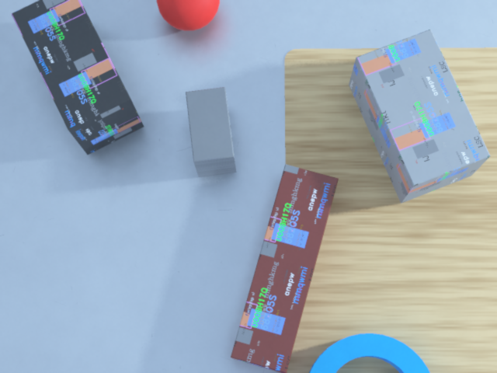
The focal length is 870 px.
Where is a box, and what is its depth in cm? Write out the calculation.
Pixel: (78, 72)
Edges: (46, 85), (108, 54)
Span in pixels = √((108 − 46)² + (85 − 54)²) = 69 px
Real span ≈ 6.1 cm
Distance from the camera = focal length × real span / span in pixels = 870 × 6.1 / 69 = 76.9 cm
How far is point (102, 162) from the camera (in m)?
0.839
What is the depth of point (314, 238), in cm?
77.9
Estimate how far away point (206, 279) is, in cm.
81.2
